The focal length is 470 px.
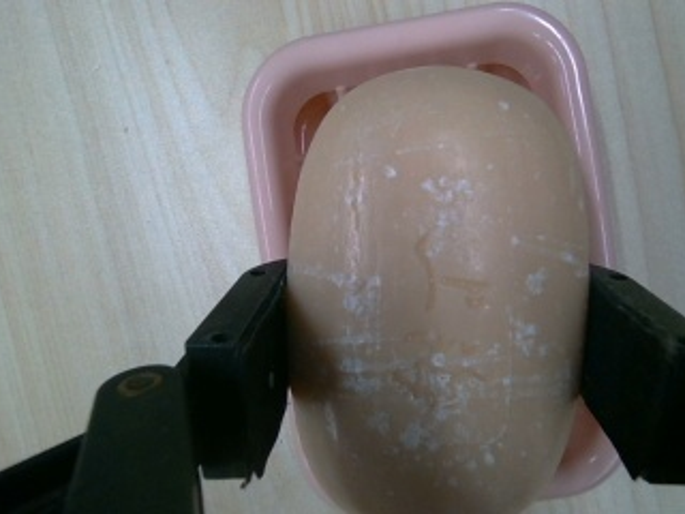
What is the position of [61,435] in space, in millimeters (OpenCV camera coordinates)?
(-94, 60, 165)

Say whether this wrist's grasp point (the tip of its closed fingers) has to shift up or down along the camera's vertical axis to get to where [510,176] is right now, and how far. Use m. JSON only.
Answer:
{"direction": "up", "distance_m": 0.018}

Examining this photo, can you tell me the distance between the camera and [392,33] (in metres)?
0.112

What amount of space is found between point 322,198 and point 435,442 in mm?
41

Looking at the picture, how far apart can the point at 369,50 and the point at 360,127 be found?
5.0 cm

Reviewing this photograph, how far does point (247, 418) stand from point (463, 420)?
3.1 centimetres

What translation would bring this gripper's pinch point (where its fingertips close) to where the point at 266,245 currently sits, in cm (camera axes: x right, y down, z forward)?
(-3.8, -0.9, 0.7)

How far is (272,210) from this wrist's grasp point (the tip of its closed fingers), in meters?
0.041

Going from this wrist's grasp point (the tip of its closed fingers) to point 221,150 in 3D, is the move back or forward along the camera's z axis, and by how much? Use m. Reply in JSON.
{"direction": "forward", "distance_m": 0.042}

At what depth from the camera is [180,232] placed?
6.16 inches

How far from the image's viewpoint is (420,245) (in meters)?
0.067

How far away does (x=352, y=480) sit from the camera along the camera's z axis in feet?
0.244

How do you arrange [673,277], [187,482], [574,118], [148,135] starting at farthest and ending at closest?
[148,135]
[673,277]
[574,118]
[187,482]

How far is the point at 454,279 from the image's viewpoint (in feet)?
0.219

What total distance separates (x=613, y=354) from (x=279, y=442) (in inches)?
4.48

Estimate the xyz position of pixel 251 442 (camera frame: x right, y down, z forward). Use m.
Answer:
(-0.013, 0.027, 0.069)

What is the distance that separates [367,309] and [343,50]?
0.074m

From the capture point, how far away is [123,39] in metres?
0.157

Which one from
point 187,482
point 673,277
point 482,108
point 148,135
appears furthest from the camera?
point 148,135

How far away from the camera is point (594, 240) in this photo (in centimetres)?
10.0

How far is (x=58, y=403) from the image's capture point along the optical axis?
165 mm

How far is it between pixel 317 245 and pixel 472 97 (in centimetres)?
3.4

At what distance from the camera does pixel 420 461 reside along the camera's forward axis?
7.0 cm

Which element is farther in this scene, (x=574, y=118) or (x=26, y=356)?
(x=26, y=356)

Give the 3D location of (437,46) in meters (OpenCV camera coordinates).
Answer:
(0.023, -0.052, 0.112)

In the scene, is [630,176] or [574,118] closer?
[574,118]

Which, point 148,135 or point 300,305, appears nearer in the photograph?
point 300,305
